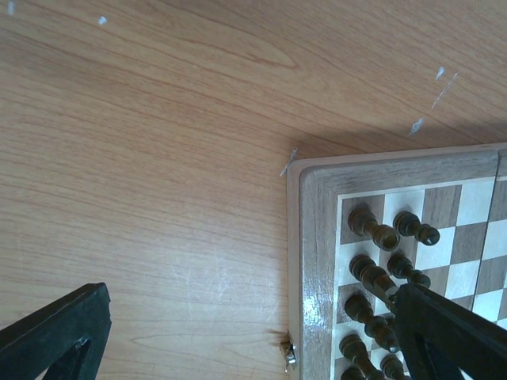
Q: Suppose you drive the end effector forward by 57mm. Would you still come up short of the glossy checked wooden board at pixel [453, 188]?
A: Yep.
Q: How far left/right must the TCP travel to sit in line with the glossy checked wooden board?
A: Right 135mm.
